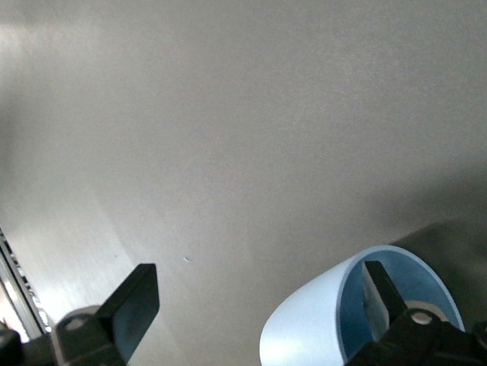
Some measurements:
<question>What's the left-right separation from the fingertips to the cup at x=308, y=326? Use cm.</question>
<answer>2.2cm right</answer>
